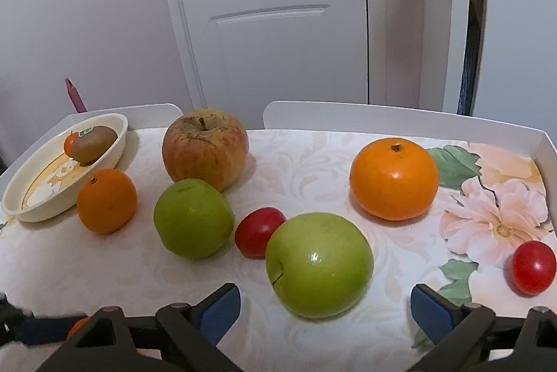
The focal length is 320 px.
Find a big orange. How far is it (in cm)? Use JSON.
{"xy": [393, 175], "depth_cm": 19.3}
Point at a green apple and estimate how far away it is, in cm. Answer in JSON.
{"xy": [317, 257], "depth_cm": 14.4}
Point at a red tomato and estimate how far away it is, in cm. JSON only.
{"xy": [534, 261], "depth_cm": 15.4}
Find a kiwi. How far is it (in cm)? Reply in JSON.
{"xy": [89, 146], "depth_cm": 29.1}
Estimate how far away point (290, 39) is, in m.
1.061
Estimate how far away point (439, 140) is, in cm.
27.1
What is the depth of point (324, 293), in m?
0.143
